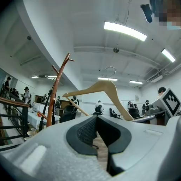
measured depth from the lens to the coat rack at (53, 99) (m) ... 0.32
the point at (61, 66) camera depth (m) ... 0.46
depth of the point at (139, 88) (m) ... 3.98
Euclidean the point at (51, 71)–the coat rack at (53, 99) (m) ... 4.81
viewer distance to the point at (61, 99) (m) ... 4.39
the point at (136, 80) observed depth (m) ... 3.09
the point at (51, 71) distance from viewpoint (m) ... 3.73
